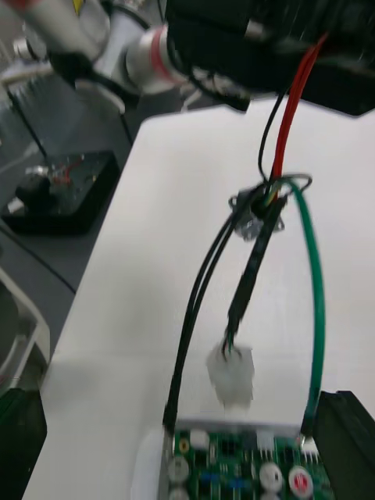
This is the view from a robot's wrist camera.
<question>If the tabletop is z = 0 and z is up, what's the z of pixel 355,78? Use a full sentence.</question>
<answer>Pixel 355,78 is 394 millimetres above the tabletop.</answer>
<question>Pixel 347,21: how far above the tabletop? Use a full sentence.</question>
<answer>Relative to the tabletop, the height of pixel 347,21 is 416 millimetres.</answer>
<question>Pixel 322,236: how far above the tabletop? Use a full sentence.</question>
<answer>Measured up from the tabletop, pixel 322,236 is at 0 millimetres.</answer>
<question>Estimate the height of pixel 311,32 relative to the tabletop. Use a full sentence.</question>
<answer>Pixel 311,32 is 415 millimetres above the tabletop.</answer>
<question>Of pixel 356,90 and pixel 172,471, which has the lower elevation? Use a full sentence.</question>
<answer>Of pixel 356,90 and pixel 172,471, pixel 172,471 is lower.</answer>
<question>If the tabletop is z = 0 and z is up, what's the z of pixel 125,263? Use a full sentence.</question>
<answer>Relative to the tabletop, the height of pixel 125,263 is 0 millimetres.</answer>
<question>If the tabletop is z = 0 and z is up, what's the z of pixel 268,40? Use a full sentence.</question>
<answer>Relative to the tabletop, the height of pixel 268,40 is 415 millimetres.</answer>
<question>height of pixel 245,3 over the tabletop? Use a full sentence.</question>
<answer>Pixel 245,3 is 429 millimetres above the tabletop.</answer>
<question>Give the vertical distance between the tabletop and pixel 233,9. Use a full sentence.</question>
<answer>Relative to the tabletop, the height of pixel 233,9 is 428 millimetres.</answer>
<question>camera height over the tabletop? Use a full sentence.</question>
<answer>The lens's height over the tabletop is 453 millimetres.</answer>
